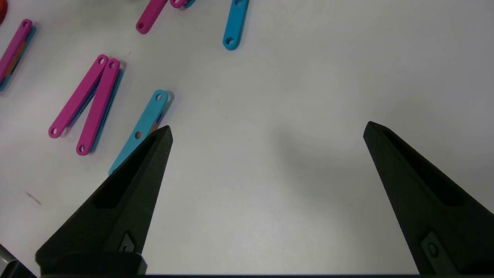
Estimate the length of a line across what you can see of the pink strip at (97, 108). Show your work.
Physical span: about 12.8 cm
Endpoints: (81, 155), (115, 59)
Span in pixels = sqrt((115 - 81)^2 + (155 - 59)^2) = 102 px
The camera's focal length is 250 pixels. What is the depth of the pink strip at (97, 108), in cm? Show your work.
Distance from the camera = focal length * physical span / span in pixels = 250 * 12.8 / 102 = 31.4 cm
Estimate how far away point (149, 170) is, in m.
0.098
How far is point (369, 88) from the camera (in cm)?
24.1
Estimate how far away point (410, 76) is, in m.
0.234
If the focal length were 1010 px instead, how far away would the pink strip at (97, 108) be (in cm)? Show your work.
Distance from the camera = focal length * physical span / span in pixels = 1010 * 12.8 / 102 = 126.7 cm
